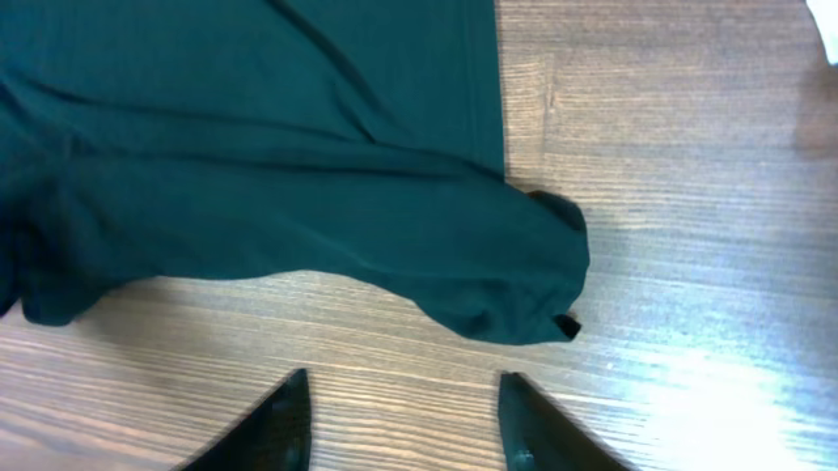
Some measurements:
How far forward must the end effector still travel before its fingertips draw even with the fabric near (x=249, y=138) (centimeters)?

I'd say 22.4 cm.

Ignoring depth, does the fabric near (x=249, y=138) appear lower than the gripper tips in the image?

No.

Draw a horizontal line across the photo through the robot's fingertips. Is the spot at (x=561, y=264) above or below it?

The spot at (x=561, y=264) appears above the robot's fingertips in the photo.

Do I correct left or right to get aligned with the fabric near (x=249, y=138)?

Left!

